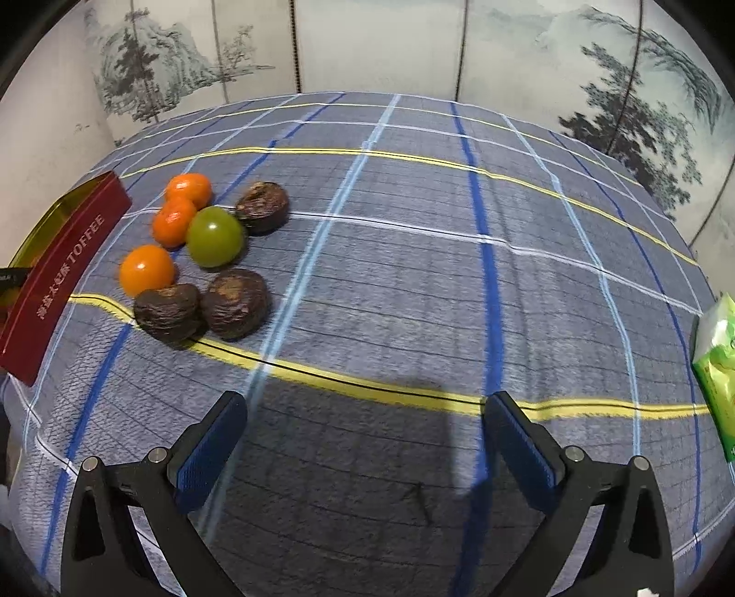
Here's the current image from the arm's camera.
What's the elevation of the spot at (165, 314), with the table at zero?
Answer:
approx. 2.5 centimetres
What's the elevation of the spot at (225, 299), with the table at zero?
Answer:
approx. 2.1 centimetres
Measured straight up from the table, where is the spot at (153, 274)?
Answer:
approx. 1.8 centimetres
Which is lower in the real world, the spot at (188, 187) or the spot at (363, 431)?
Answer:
the spot at (363, 431)
